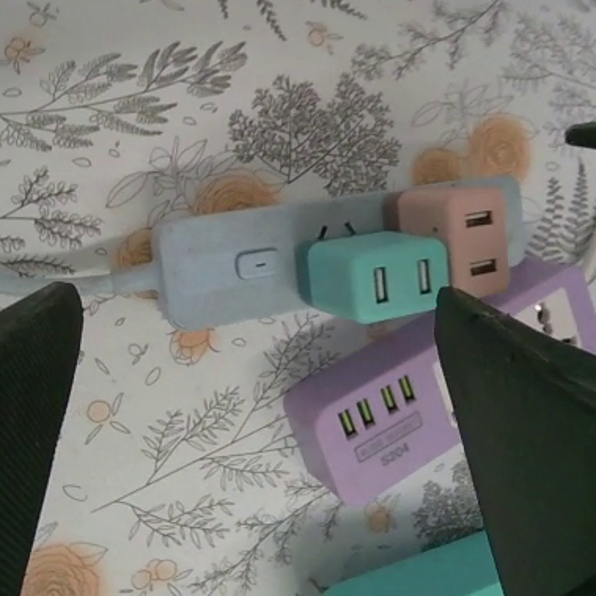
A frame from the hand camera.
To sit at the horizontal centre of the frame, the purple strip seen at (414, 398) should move left.
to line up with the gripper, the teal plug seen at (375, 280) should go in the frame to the left.
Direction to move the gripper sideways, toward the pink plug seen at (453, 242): right.
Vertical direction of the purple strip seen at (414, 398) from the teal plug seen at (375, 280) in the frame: down
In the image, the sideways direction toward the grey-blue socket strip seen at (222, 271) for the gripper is left.
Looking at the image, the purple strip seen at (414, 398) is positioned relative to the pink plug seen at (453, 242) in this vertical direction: down.
